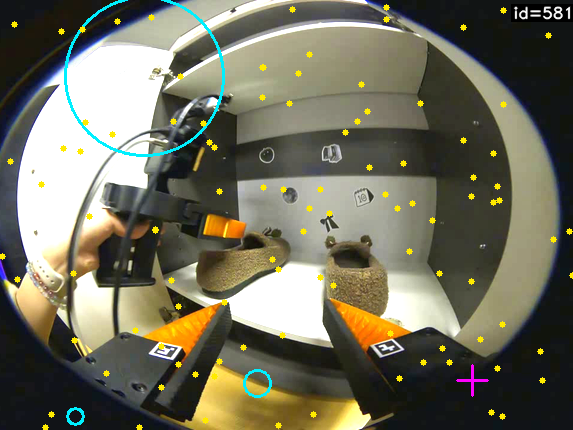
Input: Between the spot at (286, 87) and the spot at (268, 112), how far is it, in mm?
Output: around 114 millimeters
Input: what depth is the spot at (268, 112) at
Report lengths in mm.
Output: around 448 millimeters
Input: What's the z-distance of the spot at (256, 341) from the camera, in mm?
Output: around 339 millimeters
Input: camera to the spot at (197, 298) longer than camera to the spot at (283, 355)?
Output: no
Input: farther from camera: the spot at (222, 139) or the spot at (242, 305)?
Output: the spot at (222, 139)
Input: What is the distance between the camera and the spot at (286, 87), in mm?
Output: around 348 millimeters
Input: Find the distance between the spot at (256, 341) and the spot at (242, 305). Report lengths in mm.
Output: around 206 millimeters
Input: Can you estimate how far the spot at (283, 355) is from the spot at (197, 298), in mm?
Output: around 234 millimeters
